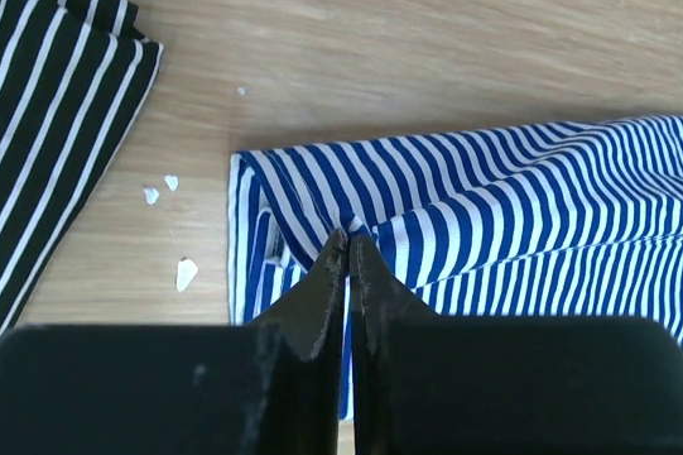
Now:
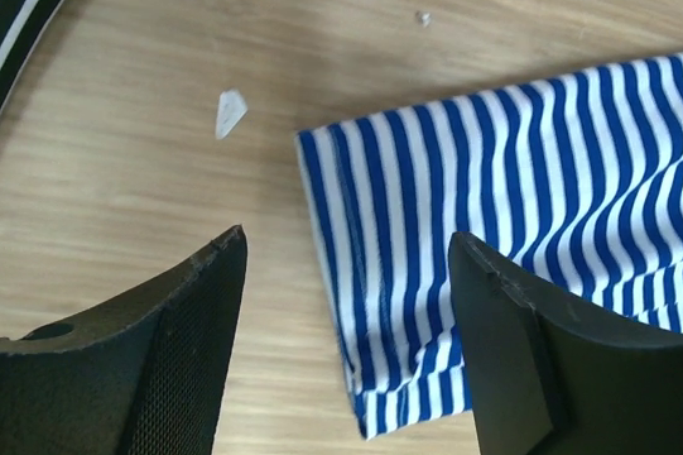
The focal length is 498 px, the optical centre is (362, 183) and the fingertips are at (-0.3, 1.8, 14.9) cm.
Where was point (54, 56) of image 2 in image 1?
[60, 257]
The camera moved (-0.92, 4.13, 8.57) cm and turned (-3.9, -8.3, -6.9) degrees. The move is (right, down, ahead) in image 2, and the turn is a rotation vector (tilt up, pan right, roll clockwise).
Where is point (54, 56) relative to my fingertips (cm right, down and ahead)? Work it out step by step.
In image 1: (60, 257)
Lens distortion: small
With the camera's turn undone = (60, 257) rotated by (3.9, 8.3, 6.9) degrees = (148, 189)
Parallax in y = 189 - 56 = 133 px
Pixels from centre = 189 - 183 = 6 px
Depth = (focal length * move down - pixels from centre * move ahead) / parallax = (498 * 4.13 - 6 * 8.57) / 133 = (2056.74 - 51.42) / 133 = 2005.32 / 133 = 15.1 cm
Right of the camera ~ -9.5 cm
Down from the camera ~ -3.9 cm
Offset = (right, down, depth) - fingertips = (-9.5, -3.9, 15.1) - (-0.3, 1.8, 14.9) = (-9.2, -5.7, 0.2) cm
Is that point where the fingertips would close? no
